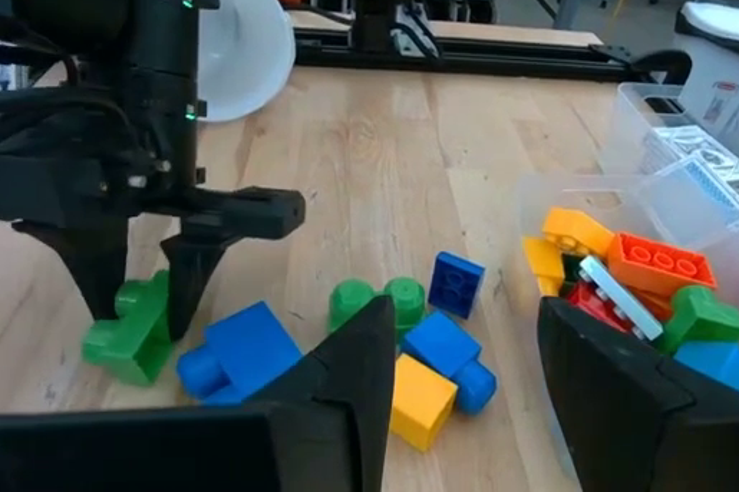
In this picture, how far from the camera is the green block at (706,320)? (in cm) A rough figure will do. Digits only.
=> 27
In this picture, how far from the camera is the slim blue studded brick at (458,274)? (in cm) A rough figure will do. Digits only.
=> 31
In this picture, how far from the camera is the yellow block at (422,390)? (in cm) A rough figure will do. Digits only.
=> 25
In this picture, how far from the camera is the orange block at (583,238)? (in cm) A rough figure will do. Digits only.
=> 33
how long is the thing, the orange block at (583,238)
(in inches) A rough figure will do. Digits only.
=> 2
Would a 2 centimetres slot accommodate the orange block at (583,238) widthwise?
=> No
